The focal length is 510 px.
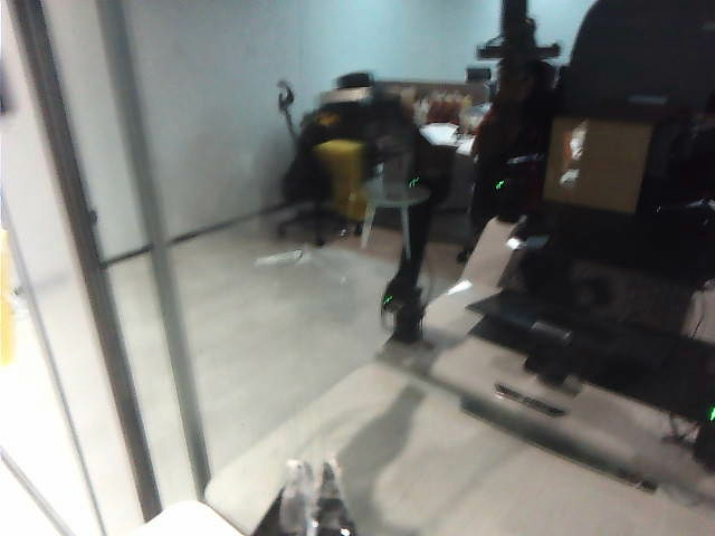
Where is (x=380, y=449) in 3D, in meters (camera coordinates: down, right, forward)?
(0.332, 0.030, 0.923)

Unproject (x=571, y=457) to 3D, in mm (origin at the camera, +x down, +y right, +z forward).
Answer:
(339, 368, 906)

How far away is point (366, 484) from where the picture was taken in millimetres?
852

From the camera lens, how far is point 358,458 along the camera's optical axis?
90.3 centimetres

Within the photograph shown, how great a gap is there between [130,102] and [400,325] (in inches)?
28.44

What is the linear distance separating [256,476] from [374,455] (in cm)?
20.8

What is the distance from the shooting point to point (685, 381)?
1.036 metres

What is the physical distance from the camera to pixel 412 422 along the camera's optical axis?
38.87 inches

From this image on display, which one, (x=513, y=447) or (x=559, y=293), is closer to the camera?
(x=513, y=447)

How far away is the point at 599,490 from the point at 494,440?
0.185 meters

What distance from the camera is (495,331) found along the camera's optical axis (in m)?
1.225

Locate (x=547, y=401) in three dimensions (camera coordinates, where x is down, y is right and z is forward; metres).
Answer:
(0.264, 0.359, 0.995)

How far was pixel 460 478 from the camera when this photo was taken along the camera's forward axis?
861 mm

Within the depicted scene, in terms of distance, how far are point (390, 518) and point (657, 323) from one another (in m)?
0.786

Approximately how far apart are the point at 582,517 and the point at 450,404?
31.3cm

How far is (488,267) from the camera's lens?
1.430 metres

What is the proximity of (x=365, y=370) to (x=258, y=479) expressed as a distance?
0.359m

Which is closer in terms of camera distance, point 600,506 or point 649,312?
point 600,506

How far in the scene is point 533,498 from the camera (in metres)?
0.824

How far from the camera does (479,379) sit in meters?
1.058
